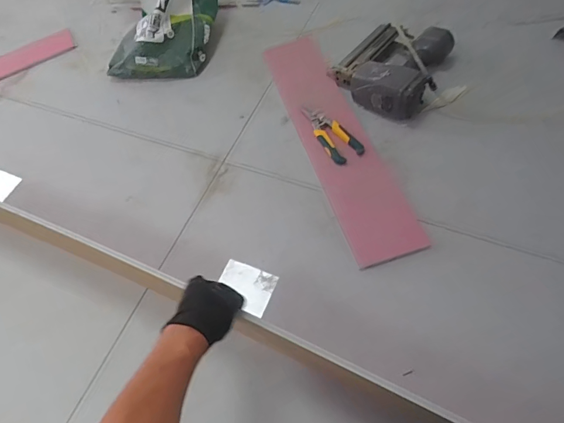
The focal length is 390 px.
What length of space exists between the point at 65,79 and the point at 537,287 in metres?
1.248

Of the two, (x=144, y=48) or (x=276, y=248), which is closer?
(x=276, y=248)

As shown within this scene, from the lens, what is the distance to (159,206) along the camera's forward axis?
2.781ft

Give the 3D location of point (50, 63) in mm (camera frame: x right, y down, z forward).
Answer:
(-693, -441, 1122)

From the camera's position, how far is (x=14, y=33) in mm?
1170

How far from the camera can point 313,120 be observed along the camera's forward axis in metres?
0.910

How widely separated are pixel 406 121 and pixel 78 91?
865mm

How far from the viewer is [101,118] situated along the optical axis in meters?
0.995

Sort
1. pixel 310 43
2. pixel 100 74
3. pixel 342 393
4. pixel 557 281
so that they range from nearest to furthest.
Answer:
pixel 342 393 < pixel 557 281 < pixel 310 43 < pixel 100 74

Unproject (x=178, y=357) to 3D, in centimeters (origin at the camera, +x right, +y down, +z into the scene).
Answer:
(-11.1, 15.6, 41.1)

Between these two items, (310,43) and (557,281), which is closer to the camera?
(557,281)

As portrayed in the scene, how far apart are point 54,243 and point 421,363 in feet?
2.682

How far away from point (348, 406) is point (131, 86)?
0.916m

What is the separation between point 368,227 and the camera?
0.766 metres

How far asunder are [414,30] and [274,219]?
2.013 ft

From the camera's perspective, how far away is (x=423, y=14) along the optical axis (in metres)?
0.976

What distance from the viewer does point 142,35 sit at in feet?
3.217

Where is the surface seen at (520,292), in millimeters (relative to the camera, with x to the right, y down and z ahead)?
(450, 154, 765)

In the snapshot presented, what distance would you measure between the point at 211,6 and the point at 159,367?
959 millimetres

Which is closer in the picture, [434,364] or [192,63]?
[434,364]

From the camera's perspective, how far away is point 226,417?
66.2 centimetres

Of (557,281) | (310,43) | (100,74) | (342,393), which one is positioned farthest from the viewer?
(100,74)

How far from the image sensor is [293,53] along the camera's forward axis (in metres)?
0.953
